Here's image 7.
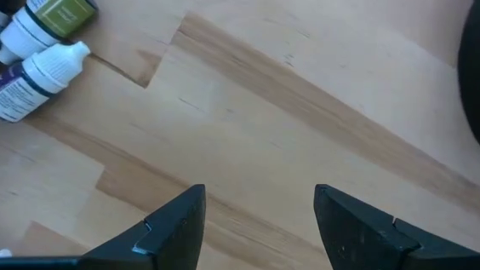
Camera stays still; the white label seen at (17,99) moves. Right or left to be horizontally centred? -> right
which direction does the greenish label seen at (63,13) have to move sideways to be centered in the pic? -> right
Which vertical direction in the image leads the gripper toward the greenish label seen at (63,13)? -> up
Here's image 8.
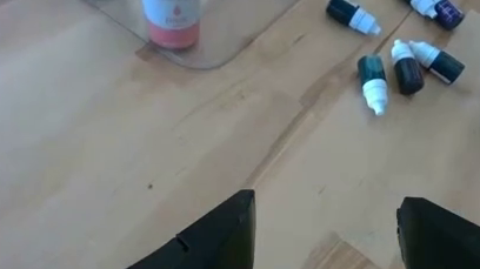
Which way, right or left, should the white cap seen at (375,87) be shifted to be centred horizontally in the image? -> left
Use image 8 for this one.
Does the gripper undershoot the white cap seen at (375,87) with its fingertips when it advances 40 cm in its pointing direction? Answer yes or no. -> no
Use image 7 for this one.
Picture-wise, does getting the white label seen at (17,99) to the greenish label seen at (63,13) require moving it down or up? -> up
